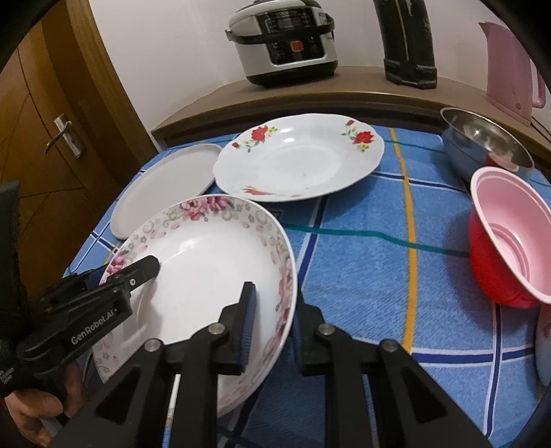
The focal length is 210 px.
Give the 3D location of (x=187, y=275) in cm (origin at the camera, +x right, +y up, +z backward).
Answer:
(-6.5, -3.1, -15.7)

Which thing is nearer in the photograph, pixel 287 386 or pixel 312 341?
pixel 312 341

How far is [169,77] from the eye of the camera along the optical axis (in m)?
0.429

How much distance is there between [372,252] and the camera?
135 millimetres

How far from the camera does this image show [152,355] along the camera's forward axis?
59 millimetres

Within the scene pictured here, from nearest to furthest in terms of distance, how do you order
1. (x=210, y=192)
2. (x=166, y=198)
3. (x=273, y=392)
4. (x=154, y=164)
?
1. (x=273, y=392)
2. (x=210, y=192)
3. (x=166, y=198)
4. (x=154, y=164)

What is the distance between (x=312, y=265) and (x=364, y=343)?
0.077 metres

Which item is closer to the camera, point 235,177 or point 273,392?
point 273,392

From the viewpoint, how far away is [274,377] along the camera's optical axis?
0.100 metres

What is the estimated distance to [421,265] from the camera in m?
0.117

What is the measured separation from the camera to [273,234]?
0.132 metres

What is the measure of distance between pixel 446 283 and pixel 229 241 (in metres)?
0.165

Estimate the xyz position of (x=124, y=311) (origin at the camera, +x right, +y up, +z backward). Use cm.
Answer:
(-8.5, -4.4, -9.7)

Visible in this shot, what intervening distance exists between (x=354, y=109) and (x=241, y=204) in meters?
0.255

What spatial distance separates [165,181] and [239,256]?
220 mm

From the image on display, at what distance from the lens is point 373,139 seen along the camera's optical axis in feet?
0.584

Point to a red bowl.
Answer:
[495,278]

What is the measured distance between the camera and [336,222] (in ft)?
0.526
